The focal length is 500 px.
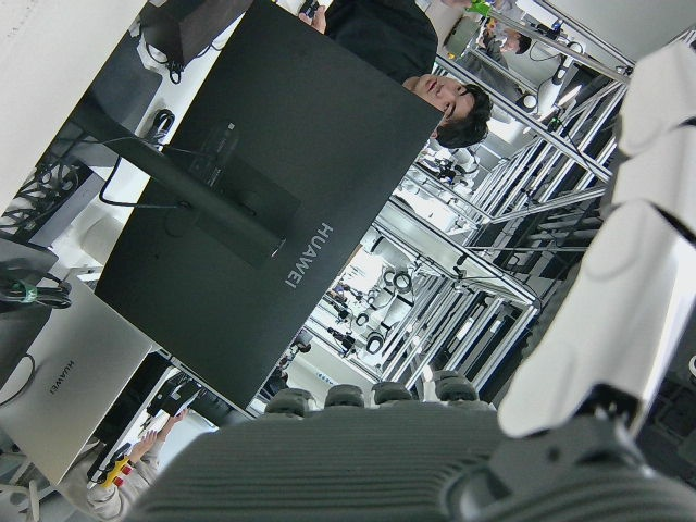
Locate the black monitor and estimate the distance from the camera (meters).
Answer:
[261, 196], 0.727 meters

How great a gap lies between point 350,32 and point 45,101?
115.8cm

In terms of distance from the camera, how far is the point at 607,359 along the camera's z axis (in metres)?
0.08

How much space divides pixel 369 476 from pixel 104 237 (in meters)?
0.94

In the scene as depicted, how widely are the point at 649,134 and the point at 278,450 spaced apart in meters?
0.09

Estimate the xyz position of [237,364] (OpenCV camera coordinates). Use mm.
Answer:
(-172, 154, 775)

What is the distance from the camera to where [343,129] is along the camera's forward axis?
696 millimetres

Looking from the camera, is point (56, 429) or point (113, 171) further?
point (56, 429)

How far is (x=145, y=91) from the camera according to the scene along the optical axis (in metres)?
0.74

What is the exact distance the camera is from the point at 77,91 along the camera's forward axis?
54.4 centimetres

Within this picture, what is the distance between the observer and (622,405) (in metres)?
0.07

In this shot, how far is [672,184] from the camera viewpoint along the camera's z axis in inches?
3.33

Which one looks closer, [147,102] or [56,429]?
[147,102]

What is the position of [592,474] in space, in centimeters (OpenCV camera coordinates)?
(3.3, 2.9, 6.9)

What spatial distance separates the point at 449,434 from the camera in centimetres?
9.2

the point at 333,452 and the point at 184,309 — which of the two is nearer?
the point at 333,452

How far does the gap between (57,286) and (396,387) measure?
2.823ft

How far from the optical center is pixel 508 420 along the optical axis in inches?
3.23
